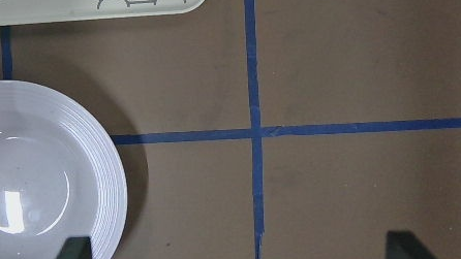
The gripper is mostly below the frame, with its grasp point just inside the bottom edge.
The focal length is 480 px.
Q1. Looking at this frame, should the TCP go left to align with the plate @ <23, 168>? Yes or no?
A1. Yes.

Q2. How far ahead of the fingertips is the plate @ <23, 168>, measured along the gripper's pointing direction, in cm? A rough figure will do.
A2. Roughly 31 cm ahead of the tips.

